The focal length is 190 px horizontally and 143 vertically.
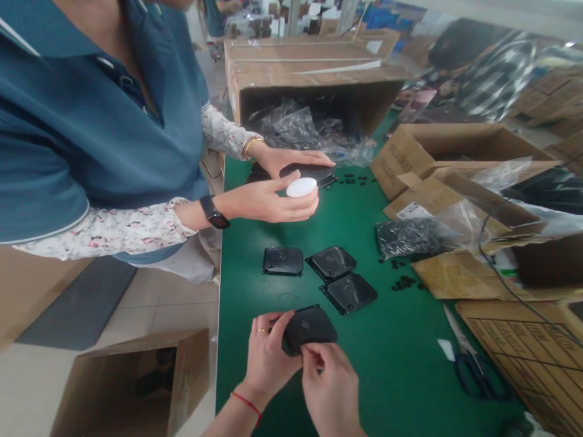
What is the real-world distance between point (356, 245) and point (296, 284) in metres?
0.22

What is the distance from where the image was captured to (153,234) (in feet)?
0.70

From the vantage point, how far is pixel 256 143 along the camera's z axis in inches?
15.56

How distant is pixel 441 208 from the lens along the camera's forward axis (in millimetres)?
492

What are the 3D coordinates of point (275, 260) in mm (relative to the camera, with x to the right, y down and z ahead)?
(-39, 132, 448)

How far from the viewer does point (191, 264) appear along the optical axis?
64.5 cm

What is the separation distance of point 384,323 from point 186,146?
1.963 ft

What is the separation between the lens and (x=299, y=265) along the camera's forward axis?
45.3cm

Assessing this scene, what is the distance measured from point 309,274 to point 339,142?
2.270 ft

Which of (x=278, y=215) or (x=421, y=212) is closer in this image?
(x=278, y=215)

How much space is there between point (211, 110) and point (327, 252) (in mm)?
496

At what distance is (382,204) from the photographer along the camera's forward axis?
0.66 m

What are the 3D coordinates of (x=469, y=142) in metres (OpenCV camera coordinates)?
(0.550, -0.316, 0.701)

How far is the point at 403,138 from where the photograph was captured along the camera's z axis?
1.962ft

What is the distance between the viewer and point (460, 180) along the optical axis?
518 millimetres

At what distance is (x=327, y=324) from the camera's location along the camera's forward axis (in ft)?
1.23

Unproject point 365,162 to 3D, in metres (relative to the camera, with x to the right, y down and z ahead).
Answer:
(0.276, -0.283, 0.791)

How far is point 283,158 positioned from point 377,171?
46.7 cm

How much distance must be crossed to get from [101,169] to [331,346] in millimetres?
468
